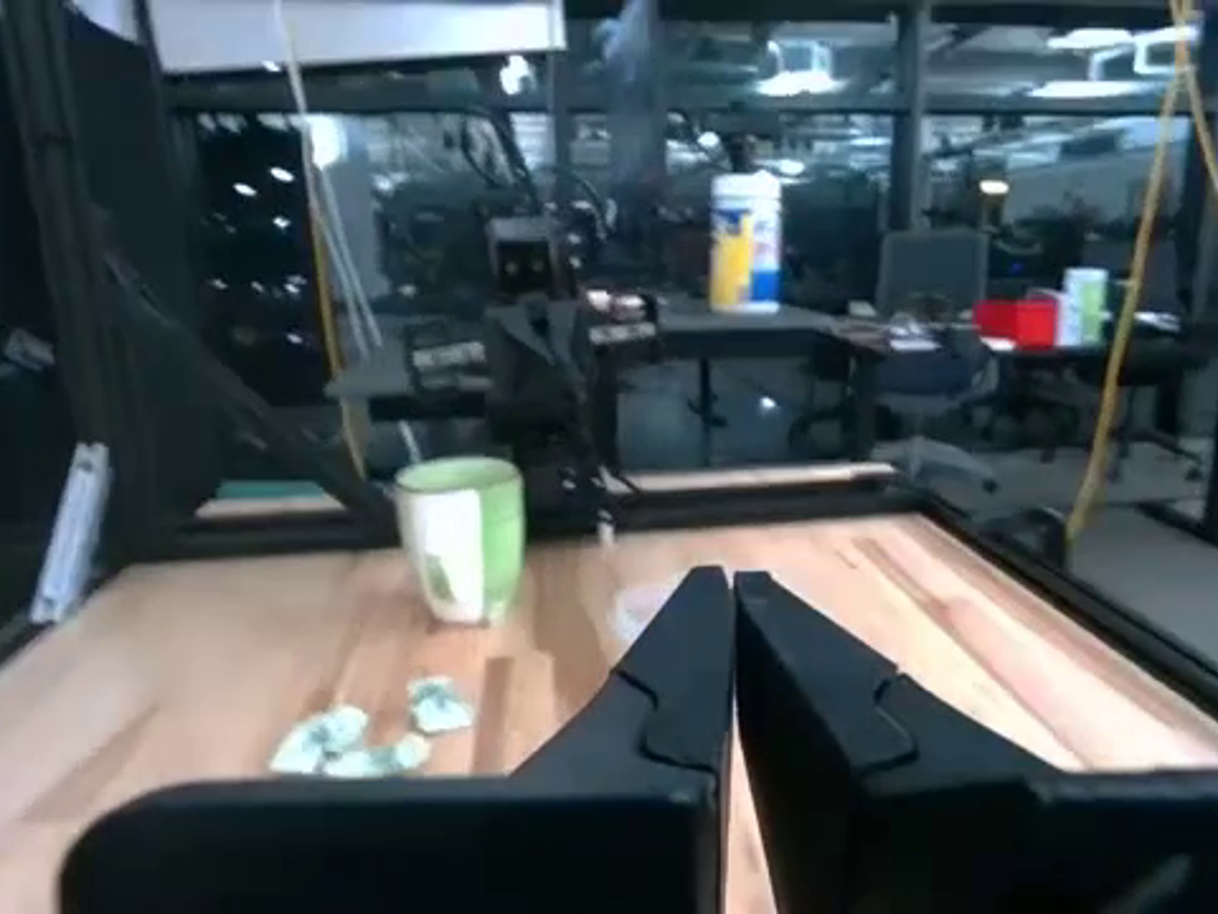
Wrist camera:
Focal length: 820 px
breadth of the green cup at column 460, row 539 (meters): 0.084
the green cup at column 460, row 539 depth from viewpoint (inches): 21.9
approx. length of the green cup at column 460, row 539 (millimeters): 129
